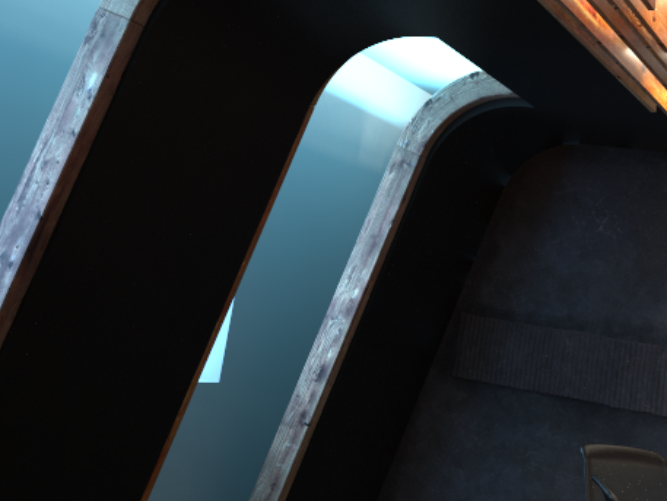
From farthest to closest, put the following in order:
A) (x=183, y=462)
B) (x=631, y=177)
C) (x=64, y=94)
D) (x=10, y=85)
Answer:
1. (x=631, y=177)
2. (x=183, y=462)
3. (x=10, y=85)
4. (x=64, y=94)

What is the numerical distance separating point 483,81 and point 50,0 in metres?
2.84

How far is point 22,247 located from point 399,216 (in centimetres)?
342

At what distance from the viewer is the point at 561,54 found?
626cm

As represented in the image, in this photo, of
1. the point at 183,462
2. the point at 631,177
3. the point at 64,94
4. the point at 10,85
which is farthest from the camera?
the point at 631,177

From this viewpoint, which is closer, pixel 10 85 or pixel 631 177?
pixel 10 85

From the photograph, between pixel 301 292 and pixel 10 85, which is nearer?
pixel 10 85

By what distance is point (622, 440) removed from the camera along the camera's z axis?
29.8 feet

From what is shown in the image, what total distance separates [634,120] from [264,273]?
2747mm

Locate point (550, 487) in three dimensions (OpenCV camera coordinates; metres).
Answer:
(1.49, 1.58, 9.27)

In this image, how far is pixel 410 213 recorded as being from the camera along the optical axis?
326 inches

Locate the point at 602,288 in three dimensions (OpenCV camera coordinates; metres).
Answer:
(1.89, 0.26, 9.23)

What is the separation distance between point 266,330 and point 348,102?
1.87 m

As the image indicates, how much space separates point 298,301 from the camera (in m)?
9.51

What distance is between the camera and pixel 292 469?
8300 millimetres

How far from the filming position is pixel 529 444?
9.35 metres

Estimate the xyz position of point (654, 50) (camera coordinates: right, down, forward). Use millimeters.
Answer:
(1357, -831, 5338)

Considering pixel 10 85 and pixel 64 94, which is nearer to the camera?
pixel 64 94

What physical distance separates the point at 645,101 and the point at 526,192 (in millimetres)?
3022

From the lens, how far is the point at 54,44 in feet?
21.5

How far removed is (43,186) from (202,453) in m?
3.71

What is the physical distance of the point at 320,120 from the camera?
943 cm

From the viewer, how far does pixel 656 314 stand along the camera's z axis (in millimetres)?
9058
